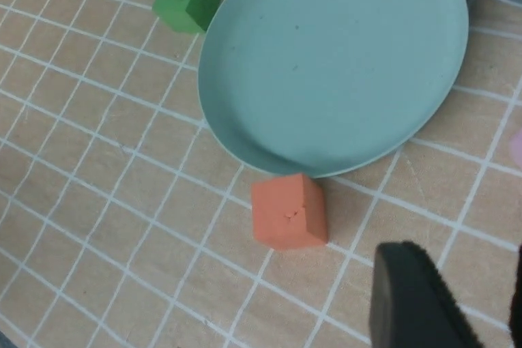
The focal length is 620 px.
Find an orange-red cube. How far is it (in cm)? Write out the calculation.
Position in the image: (290, 226)
Opposite edges: (284, 177), (292, 248)
Apparent span = sqrt((292 - 284)**2 + (248 - 177)**2) = 71 px
Real span ~ 4.5 cm
Depth = focal length * real span / apparent span = 620 * 4.5 / 71 = 39.3 cm
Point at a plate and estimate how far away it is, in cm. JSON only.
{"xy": [335, 41], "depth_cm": 42.8}
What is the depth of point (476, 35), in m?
0.383
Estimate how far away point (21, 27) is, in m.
0.615
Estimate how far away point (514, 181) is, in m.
0.341
